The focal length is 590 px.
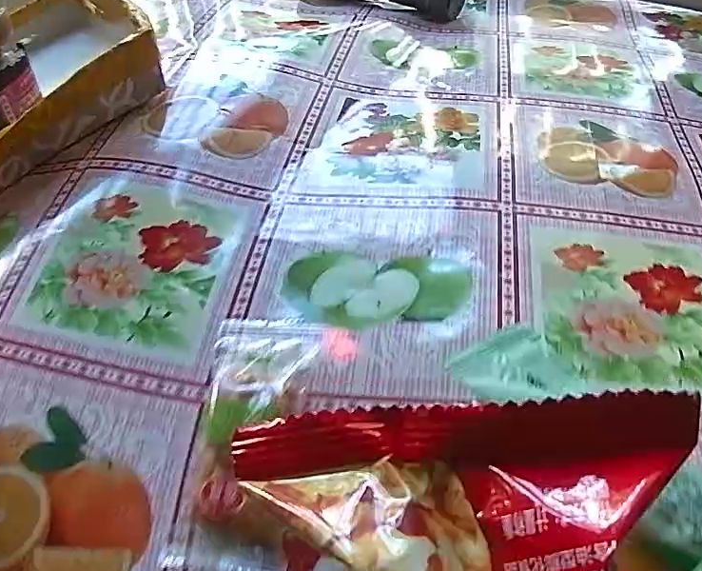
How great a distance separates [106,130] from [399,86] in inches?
7.87

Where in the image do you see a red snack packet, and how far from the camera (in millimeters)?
(554, 503), 76 millimeters

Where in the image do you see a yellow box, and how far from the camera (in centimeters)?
(49, 123), 30.5 centimeters

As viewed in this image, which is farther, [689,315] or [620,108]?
[620,108]

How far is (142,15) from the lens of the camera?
33.4 cm

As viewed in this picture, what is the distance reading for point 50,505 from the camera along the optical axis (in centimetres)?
19.9

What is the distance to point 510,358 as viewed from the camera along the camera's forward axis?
224 millimetres

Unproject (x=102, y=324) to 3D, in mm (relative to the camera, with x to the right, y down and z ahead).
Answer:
(-115, 14, 253)

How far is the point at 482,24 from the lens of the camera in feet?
1.559

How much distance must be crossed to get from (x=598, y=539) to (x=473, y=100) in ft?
1.155

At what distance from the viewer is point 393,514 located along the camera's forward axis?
7.9 cm

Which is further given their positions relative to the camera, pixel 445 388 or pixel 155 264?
pixel 155 264

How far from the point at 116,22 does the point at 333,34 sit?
175 millimetres

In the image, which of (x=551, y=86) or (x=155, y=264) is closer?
(x=155, y=264)

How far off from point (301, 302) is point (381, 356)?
0.159ft

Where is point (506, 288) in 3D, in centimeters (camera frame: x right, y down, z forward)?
(7.1, 0.1, 26.2)

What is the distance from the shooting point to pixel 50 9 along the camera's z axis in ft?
1.585

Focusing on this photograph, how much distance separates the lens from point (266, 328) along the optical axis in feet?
0.851

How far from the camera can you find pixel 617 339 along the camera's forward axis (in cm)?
23.8
